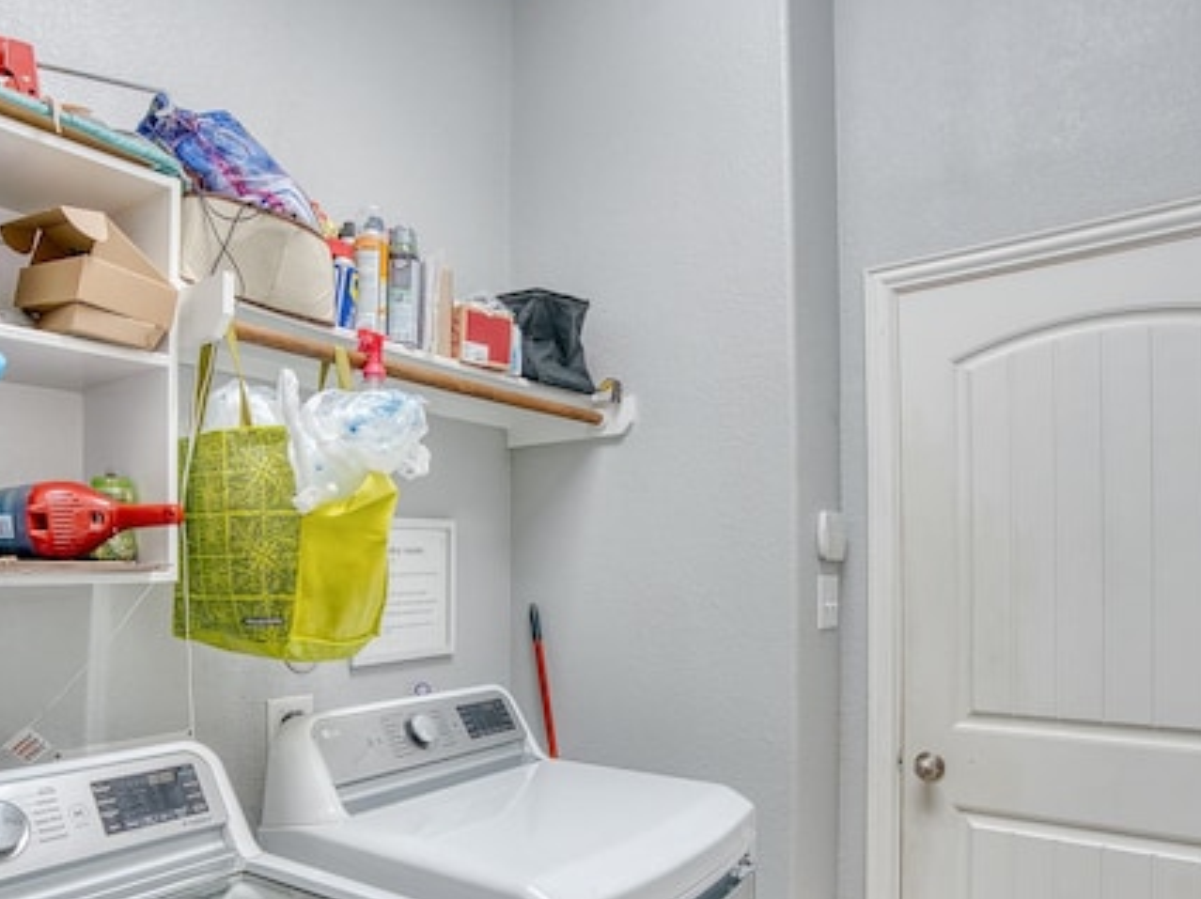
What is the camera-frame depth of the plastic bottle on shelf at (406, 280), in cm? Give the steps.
Edges: (408, 227), (405, 348)
True size across the line of sight ≈ 24.9 cm
Apparent size = √((408 - 405)² + (348 - 227)²) = 121 px
Focal length ≈ 860 px
Distance = focal length × true size / apparent size = 860 × 24.9 / 121 = 177.0 cm
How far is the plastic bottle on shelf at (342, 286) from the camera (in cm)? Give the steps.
Edges: (341, 232), (348, 329)
True size across the line of sight ≈ 18.7 cm
Apparent size = √((348 - 341)² + (329 - 232)²) = 97 px
Distance = focal length × true size / apparent size = 860 × 18.7 / 97 = 165.8 cm
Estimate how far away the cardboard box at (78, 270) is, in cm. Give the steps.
Edges: (14, 291), (177, 291)
True size across the line of sight ≈ 23.3 cm
Apparent size = 177 - 14 = 163 px
Distance = focal length × true size / apparent size = 860 × 23.3 / 163 = 122.9 cm
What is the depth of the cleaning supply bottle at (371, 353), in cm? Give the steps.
Edges: (370, 328), (372, 387)
True size across the line of sight ≈ 10.0 cm
Apparent size = √((372 - 370)² + (387 - 328)²) = 59 px
Distance = focal length × true size / apparent size = 860 × 10.0 / 59 = 145.8 cm
